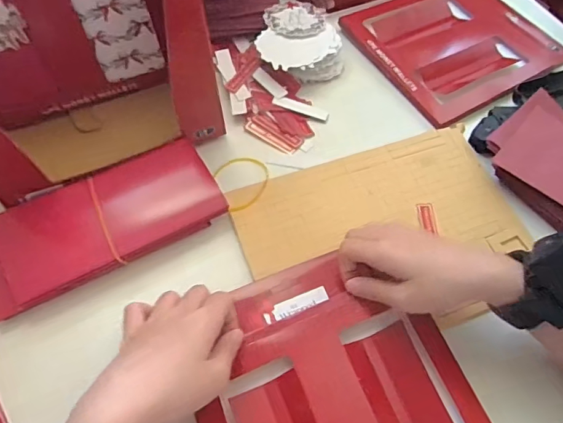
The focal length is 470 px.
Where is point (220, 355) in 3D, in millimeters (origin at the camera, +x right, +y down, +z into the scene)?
(-40, 98, 331)

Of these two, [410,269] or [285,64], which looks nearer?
[410,269]

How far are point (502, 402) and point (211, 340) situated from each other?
0.28 m

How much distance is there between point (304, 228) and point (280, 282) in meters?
0.06

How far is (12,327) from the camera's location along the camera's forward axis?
1.313 ft

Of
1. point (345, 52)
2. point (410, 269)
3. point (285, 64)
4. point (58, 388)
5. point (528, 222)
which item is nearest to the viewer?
point (410, 269)

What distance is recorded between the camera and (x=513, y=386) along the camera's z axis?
1.301ft

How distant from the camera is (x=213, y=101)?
17.85 inches

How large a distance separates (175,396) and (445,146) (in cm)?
35.0

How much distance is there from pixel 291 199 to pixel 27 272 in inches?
8.72

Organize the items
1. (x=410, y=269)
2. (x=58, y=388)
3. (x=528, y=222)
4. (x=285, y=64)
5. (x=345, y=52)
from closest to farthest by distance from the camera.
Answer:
1. (x=410, y=269)
2. (x=58, y=388)
3. (x=528, y=222)
4. (x=285, y=64)
5. (x=345, y=52)

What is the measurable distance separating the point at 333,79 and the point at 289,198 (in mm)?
172

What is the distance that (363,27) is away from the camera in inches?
22.40

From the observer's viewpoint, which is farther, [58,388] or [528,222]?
[528,222]

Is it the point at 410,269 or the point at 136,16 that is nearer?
the point at 410,269

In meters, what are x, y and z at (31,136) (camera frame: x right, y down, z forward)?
(-0.237, -0.072, 0.494)

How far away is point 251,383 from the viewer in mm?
358

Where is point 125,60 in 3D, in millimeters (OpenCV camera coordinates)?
(-151, -149, 494)

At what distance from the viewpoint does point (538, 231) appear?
428mm

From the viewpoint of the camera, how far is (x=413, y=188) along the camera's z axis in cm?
45.5

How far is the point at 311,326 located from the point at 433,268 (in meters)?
0.11

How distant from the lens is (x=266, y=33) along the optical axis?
52.9 cm

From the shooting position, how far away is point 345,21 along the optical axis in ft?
1.88
